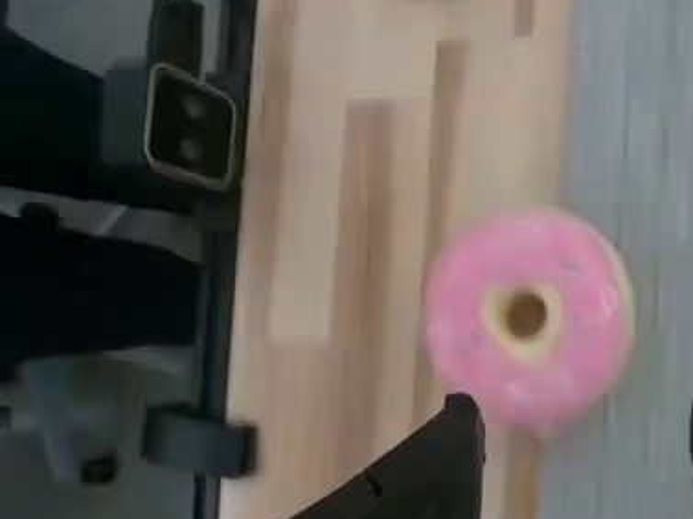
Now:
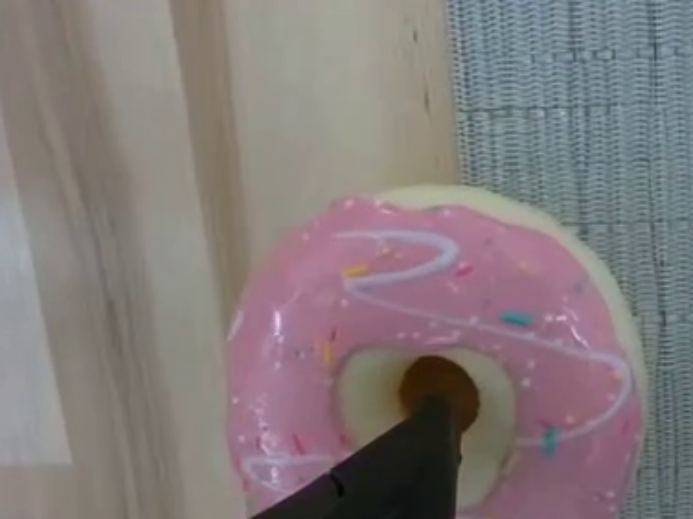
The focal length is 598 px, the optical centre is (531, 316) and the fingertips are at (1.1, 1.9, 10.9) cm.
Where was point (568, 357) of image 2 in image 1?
[589, 288]
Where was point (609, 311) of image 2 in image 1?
[613, 269]
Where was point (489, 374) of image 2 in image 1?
[551, 295]
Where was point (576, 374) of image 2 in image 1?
[592, 295]
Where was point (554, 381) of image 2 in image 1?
[582, 299]
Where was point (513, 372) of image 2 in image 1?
[562, 295]
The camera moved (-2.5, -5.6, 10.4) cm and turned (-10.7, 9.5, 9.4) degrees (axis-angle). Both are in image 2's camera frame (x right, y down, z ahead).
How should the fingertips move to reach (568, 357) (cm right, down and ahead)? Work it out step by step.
Same point in image 1: (589, 288)
Lens distortion: small
Corrected for the turn = (589, 288) rotated by (10.7, -9.5, -9.4) degrees = (475, 173)
Shift in y = 173 − 357 = -184 px
Pixels from centre = 173 − 316 = -143 px
Depth = (focal length × move down − pixels from centre × move ahead) ÷ shift = (598 × (-5.6) − (-143) × 10.4) ÷ (-184) = (-3348.8 − (-1487.2)) ÷ (-184) = -1861.6 ÷ (-184) = 10.1 cm
Right of the camera = (x − centre x) × depth ÷ focal length = (568 − 531) × 10.1 ÷ 598 = 0.6 cm
Down from the camera = (y − centre y) × depth ÷ focal length = (357 − 316) × 10.1 ÷ 598 = 0.7 cm
Offset = (right, down, depth) − fingertips = (0.6, 0.7, 10.1) − (1.1, 1.9, 10.9) = (-0.5, -1.2, -0.8) cm
Is that point where the fingertips would close? maybe
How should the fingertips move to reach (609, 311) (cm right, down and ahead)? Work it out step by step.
Same point in image 1: (613, 269)
Lens distortion: small
Corrected for the turn = (613, 269) rotated by (10.7, -9.5, -9.4) degrees = (496, 150)
Shift in y = 150 − 311 = -161 px
Pixels from centre = 150 − 316 = -166 px
Depth = (focal length × move down − pixels from centre × move ahead) ÷ shift = (598 × (-5.6) − (-166) × 10.4) ÷ (-161) = (-3348.8 − (-1726.4)) ÷ (-161) = -1622.4 ÷ (-161) = 10.1 cm
Right of the camera = (x − centre x) × depth ÷ focal length = (609 − 531) × 10.1 ÷ 598 = 1.3 cm
Down from the camera = (y − centre y) × depth ÷ focal length = (311 − 316) × 10.1 ÷ 598 = -0.1 cm
Offset = (right, down, depth) − fingertips = (1.3, -0.1, 10.1) − (1.1, 1.9, 10.9) = (0.2, -2.0, -0.8) cm
Is that point where the fingertips would close? no
